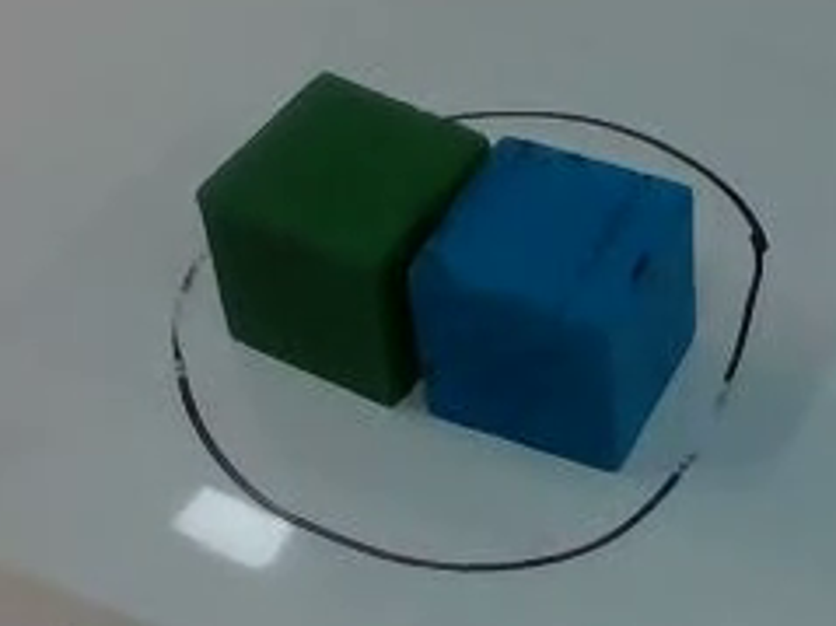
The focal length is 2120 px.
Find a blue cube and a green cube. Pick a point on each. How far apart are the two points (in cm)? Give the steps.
Blue cube: pixel (564, 302), depth: about 46.2 cm
Green cube: pixel (337, 229), depth: about 47.7 cm
Difference in the image plane: about 5.5 cm
Depth difference = 47.7 - 46.2 = 1.5 cm
Distance = sqrt(difference in the image plane^2 + depth difference^2) = sqrt(5.5^2 + 1.5^2) = 5.7 cm
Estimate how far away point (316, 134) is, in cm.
49.7
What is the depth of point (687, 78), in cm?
59.2
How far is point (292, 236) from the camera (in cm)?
47.7
